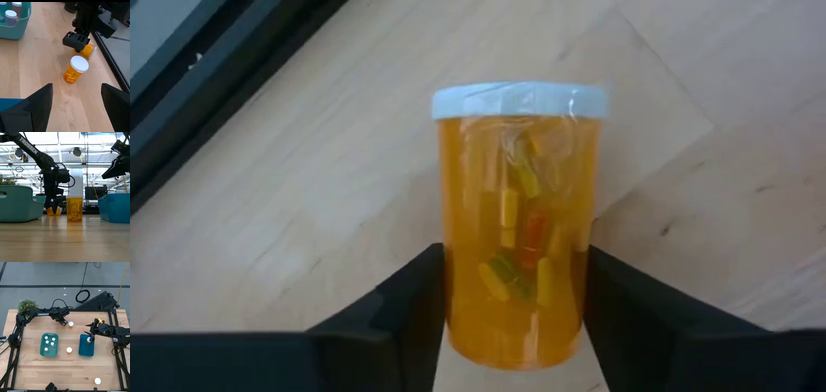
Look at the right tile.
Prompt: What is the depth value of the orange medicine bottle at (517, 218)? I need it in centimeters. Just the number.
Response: 8.0

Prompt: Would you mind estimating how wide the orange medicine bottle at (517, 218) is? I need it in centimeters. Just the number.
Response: 3.8

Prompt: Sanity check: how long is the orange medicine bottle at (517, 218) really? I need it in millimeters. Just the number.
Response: 67

